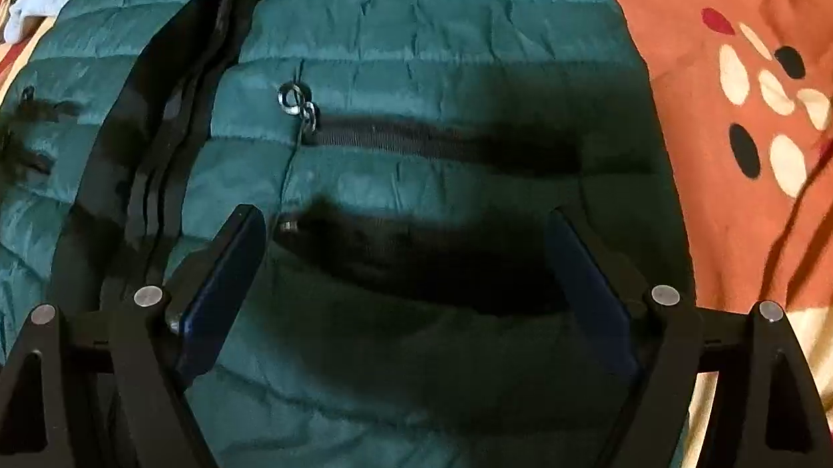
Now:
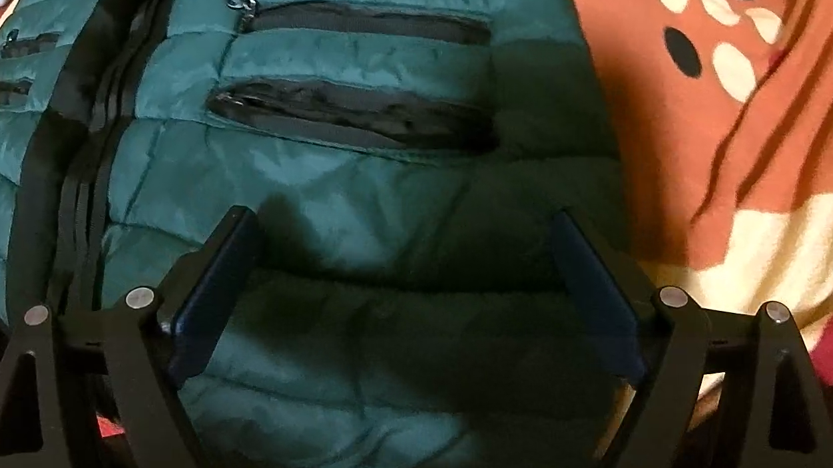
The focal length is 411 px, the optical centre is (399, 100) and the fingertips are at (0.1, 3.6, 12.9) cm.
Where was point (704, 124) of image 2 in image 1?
[761, 226]
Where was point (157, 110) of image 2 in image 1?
[210, 232]
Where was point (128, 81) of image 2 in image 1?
[170, 189]
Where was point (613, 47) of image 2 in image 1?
[686, 158]
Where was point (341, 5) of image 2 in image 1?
[422, 125]
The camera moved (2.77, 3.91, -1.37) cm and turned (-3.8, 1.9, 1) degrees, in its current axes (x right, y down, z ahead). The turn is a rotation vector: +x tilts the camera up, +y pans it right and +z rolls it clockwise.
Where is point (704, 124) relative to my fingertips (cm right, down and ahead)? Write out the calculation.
Match in image 1: (761, 226)
Lens distortion: too large to triangulate
Depth ≈ 16.0 cm
Right of the camera ≈ 14.9 cm
Down from the camera ≈ 1.2 cm
From the fingertips = (right, down, depth) - fingertips = (14.9, 1.2, 16.0) - (0.1, 3.6, 12.9) = (14.8, -2.4, 3.1) cm
Between the fingers? no
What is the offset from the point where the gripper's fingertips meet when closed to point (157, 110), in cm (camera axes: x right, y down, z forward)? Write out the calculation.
Match in image 1: (210, 232)
Lens distortion: too large to triangulate
Depth ≈ 15.8 cm
Right of the camera ≈ -10.6 cm
Down from the camera ≈ 0.5 cm
From the fingertips = (right, down, depth) - fingertips = (-10.6, 0.5, 15.8) - (0.1, 3.6, 12.9) = (-10.7, -3.1, 2.9) cm
Between the fingers? no
